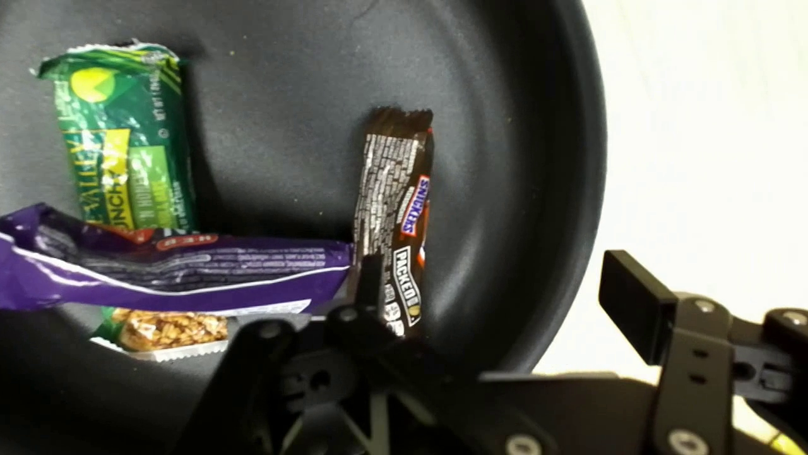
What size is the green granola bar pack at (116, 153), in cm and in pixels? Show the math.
True size ≈ 7.0 cm
Edge pixels: (105, 45), (125, 228)
Size in pixels = sqrt((125 - 105)^2 + (228 - 45)^2) = 184 px
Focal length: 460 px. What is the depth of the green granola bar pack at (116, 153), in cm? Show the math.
Depth = focal length * true size / size in pixels = 460 * 7.0 / 184 = 17.5 cm
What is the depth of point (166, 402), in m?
0.226
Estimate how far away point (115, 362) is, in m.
0.218
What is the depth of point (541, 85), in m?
0.191
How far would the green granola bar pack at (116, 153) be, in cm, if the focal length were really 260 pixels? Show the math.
Depth = focal length * true size / size in pixels = 260 * 7.0 / 184 = 9.9 cm
